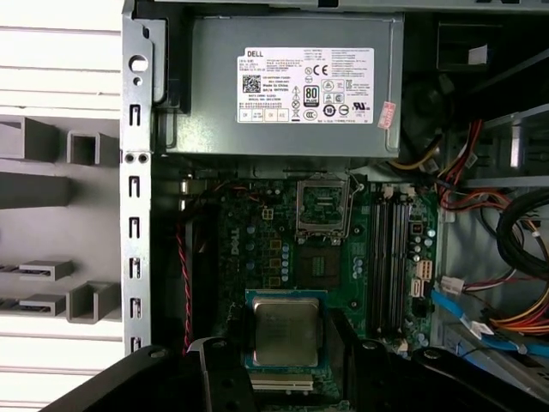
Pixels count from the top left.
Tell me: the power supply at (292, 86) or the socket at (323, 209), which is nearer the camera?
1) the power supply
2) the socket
1) the power supply
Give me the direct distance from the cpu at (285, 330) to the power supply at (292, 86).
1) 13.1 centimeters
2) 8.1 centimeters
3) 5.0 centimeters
1) 13.1 centimeters
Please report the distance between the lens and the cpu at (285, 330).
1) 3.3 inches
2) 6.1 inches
2) 6.1 inches
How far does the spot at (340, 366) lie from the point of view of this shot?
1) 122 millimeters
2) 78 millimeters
1) 122 millimeters
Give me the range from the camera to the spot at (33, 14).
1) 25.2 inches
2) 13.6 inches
2) 13.6 inches
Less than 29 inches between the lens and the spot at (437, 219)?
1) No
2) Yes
2) Yes
